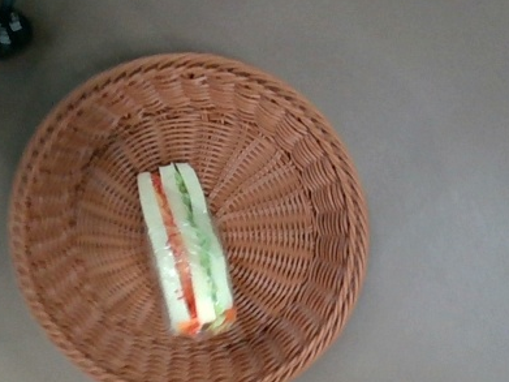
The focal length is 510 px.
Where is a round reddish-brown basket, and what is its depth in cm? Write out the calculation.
Pixel: (298, 134)
Edges: (61, 102), (316, 357)
Apparent size = sqrt((316 - 61)^2 + (357 - 102)^2) = 361 px
True size ≈ 28.8 cm
Distance from the camera = focal length * true size / apparent size = 510 * 28.8 / 361 = 40.7 cm
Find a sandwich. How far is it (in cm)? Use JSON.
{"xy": [188, 249], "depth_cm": 36.8}
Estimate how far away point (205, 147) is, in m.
0.432
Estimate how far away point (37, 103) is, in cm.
44.8
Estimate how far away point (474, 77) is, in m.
0.418
